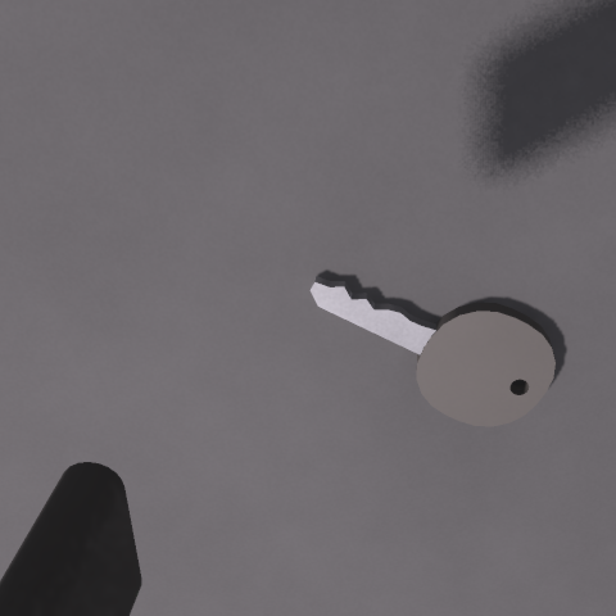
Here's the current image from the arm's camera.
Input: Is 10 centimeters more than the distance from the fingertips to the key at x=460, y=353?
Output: yes
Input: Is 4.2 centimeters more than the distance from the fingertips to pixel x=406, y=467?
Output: no
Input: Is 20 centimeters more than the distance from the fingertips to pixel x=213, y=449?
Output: yes
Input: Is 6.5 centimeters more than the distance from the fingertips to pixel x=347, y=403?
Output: no
